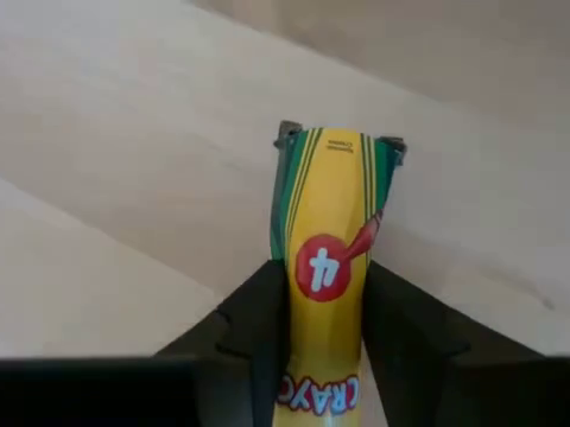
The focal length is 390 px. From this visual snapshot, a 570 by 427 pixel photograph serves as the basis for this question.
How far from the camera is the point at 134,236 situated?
14.2cm

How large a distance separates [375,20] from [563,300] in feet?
0.367

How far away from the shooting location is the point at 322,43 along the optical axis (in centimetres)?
13.8

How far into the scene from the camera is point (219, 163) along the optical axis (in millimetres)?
140

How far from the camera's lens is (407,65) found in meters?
0.133

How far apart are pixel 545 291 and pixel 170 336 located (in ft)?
0.412

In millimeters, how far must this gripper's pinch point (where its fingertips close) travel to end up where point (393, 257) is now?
31

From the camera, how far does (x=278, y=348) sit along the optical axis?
0.086 metres

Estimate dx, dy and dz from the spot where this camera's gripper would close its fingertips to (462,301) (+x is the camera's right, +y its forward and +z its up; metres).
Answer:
(0.046, 0.014, -0.011)

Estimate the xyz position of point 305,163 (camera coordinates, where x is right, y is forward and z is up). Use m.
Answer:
(0.005, 0.094, 0.012)

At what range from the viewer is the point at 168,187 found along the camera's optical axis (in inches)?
5.59

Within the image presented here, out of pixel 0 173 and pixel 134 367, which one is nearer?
pixel 134 367

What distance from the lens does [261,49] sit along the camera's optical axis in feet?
0.464

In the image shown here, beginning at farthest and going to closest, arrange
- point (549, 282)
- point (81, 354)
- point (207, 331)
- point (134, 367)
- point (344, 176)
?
1. point (81, 354)
2. point (549, 282)
3. point (344, 176)
4. point (207, 331)
5. point (134, 367)

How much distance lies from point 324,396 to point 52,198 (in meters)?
0.125

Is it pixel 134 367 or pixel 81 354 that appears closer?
pixel 134 367

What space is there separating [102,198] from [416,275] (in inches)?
4.58

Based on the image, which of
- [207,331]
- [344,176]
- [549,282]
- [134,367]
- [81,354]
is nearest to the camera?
[134,367]

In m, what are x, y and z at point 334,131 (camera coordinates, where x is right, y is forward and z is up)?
(0.012, 0.094, 0.020)

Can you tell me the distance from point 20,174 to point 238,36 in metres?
0.101

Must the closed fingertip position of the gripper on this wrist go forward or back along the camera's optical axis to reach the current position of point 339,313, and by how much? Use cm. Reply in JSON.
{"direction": "back", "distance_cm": 2.1}

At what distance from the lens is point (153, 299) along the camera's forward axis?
13.9cm

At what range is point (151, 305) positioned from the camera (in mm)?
139

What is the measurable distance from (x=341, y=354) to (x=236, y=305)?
0.030 metres

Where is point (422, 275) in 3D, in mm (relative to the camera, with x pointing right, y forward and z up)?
(45, 126, -20)

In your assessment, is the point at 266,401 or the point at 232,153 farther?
the point at 232,153

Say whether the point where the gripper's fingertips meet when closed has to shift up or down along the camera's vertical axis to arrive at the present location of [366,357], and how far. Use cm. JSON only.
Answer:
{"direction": "down", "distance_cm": 2.8}
